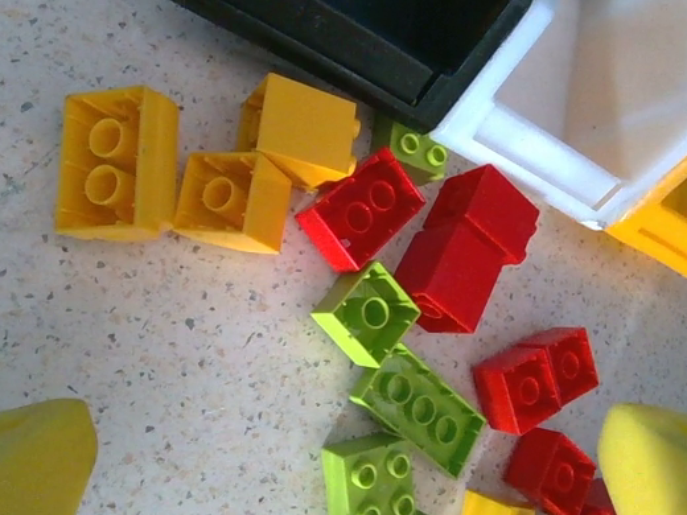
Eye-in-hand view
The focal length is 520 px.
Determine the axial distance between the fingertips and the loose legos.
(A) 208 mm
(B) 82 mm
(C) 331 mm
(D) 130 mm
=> D
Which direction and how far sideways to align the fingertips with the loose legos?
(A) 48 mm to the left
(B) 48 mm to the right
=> B
